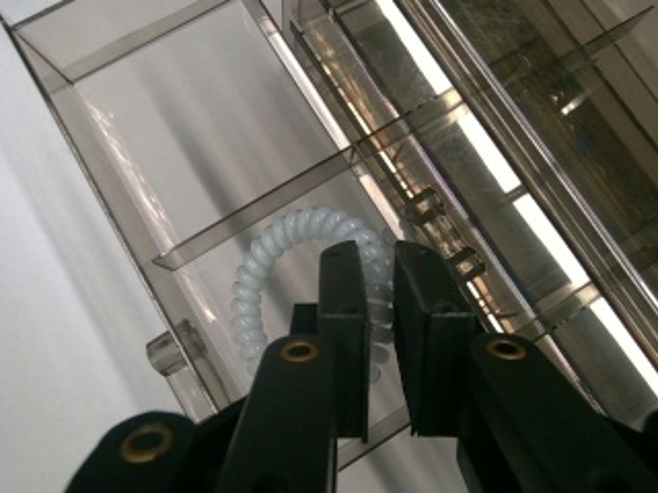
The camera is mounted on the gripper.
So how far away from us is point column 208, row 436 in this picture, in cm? Approximately 6.1 cm
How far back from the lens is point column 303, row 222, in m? Approximately 0.117 m
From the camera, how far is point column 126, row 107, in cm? Approximately 21.4 cm
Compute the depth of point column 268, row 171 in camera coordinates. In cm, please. Approximately 21.4 cm
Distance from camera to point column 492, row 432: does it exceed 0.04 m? Yes
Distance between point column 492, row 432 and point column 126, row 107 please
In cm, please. Approximately 21.5 cm
